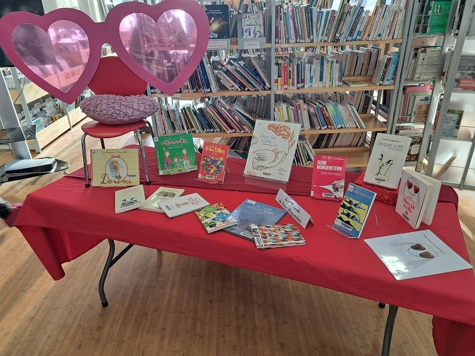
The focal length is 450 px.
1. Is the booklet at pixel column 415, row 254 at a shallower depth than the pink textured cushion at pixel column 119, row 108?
Yes
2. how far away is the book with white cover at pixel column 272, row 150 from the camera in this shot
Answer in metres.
2.06 m
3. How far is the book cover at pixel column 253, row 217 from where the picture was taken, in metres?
1.85 m
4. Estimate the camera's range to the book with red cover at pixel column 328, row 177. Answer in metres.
1.96 m
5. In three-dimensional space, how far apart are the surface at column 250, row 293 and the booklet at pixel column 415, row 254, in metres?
0.97 m
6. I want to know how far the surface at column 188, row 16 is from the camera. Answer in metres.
2.01 m
